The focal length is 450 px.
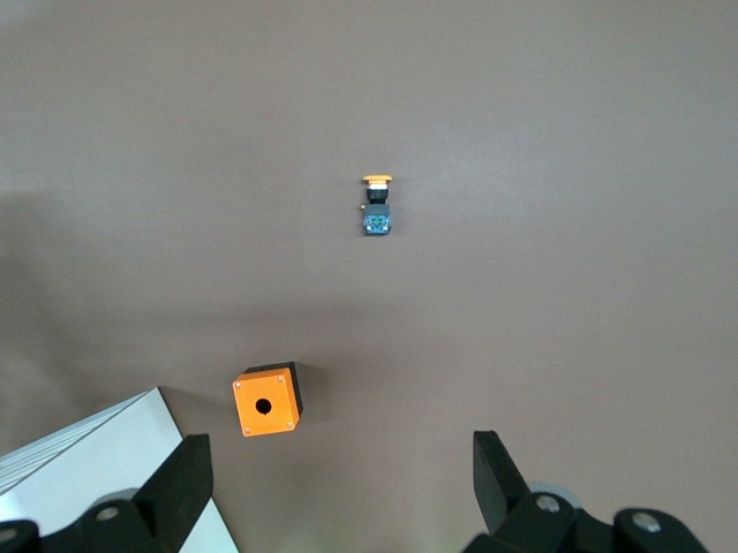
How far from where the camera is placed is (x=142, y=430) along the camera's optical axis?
58.5 cm

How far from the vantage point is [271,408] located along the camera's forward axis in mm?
590

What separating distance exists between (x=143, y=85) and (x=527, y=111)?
20.80 inches

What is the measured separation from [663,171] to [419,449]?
0.52 metres

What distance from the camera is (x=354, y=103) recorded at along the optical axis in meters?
0.60

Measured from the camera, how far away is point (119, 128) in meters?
0.62

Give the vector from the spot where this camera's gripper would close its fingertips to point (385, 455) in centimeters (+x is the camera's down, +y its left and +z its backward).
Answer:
(20.3, -3.2, -49.4)

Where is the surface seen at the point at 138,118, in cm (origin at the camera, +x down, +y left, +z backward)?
(-22.5, 32.6, -62.0)

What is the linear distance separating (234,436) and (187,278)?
24.5cm

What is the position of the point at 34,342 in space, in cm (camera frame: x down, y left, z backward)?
(9.7, 50.7, -66.3)

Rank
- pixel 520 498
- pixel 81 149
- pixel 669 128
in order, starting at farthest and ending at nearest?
pixel 81 149 → pixel 669 128 → pixel 520 498

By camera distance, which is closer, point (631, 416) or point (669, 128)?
point (669, 128)

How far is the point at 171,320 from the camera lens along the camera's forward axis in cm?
65.0

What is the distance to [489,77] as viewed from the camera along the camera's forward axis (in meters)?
0.59

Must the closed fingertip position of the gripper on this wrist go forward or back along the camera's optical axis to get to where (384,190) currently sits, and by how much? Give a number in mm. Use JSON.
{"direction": "forward", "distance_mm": 427}

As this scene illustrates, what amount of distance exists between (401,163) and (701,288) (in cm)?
44.9

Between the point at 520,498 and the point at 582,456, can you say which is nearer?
the point at 520,498

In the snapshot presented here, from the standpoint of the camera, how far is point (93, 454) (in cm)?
49.0

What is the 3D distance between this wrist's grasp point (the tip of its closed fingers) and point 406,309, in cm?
47.3

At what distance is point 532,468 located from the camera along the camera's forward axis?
65.1 centimetres

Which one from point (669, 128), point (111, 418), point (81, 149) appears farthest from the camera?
point (81, 149)

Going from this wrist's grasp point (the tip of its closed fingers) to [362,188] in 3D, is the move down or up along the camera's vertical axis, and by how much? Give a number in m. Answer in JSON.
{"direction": "up", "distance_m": 0.184}

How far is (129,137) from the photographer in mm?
623

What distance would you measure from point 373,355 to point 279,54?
0.43 meters

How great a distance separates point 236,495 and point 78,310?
0.36 metres

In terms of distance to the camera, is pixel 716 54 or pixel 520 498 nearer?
pixel 520 498

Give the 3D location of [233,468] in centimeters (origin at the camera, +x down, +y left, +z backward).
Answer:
(28.7, 20.9, -67.0)
